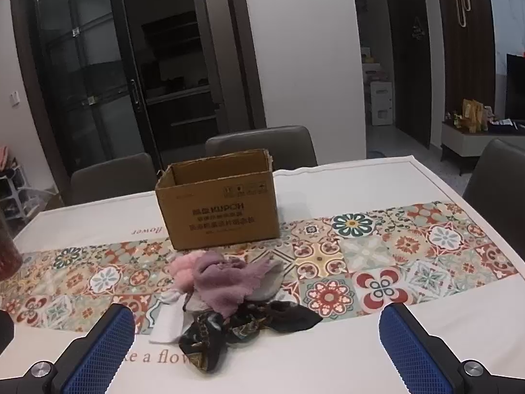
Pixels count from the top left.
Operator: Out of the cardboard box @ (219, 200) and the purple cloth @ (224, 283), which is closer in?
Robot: purple cloth
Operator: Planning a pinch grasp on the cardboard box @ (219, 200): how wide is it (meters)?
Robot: 0.226
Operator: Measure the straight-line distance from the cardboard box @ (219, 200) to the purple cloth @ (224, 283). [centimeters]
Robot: 17.9
